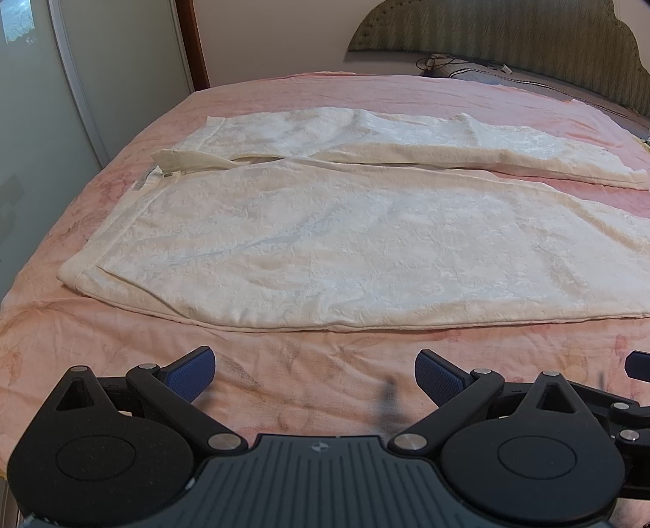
The estimated depth of the point at (64,248) from the camera is 27.4 cm.
The photo places the point at (206,278) at a depth of 22.4 cm.
The extra depth of the point at (57,210) over the point at (223,335) is 50.6 cm.
